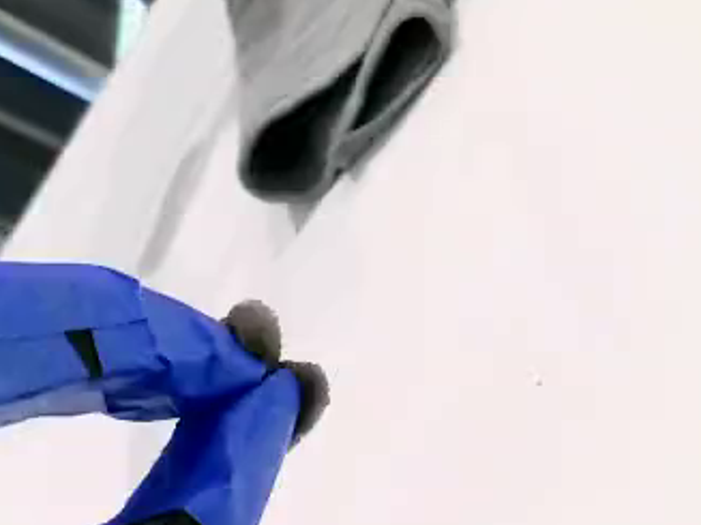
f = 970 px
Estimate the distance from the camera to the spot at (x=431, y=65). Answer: 29.9 centimetres
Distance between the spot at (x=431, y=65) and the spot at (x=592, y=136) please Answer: 8.8 centimetres
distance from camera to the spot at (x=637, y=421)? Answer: 17.8 centimetres
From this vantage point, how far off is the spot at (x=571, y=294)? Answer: 20.5 centimetres
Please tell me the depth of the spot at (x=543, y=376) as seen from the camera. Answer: 20.2 centimetres
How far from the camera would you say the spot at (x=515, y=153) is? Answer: 24.4 centimetres
